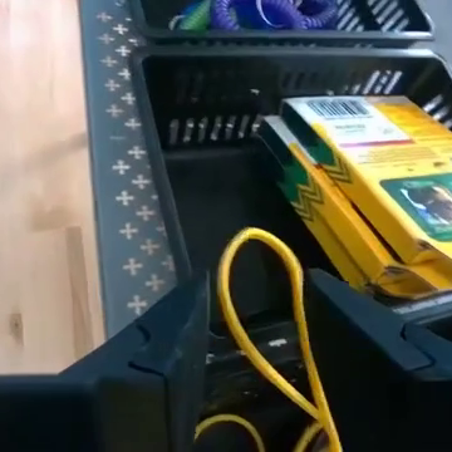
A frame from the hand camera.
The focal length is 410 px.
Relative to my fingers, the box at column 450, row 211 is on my right.
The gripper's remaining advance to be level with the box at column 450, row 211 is 3.7cm.
